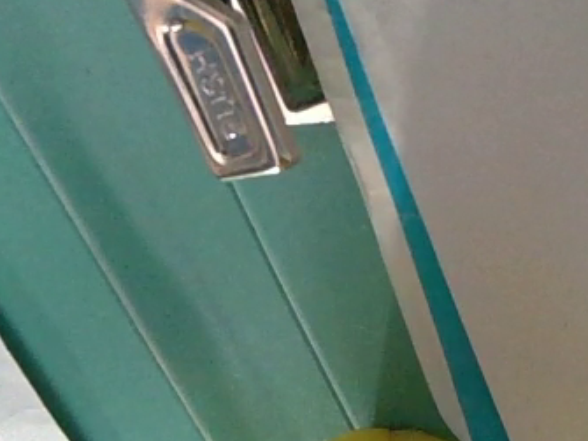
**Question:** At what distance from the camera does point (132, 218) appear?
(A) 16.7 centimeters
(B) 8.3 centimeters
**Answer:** B

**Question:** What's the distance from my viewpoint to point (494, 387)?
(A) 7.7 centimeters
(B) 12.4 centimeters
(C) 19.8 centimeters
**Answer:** A

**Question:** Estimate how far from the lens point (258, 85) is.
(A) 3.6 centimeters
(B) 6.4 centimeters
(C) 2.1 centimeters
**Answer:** B

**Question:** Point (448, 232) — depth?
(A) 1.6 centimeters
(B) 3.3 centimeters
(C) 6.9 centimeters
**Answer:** C

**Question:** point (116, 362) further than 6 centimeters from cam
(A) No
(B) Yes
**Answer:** B

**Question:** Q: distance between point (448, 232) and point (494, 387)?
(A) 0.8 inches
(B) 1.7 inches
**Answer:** A

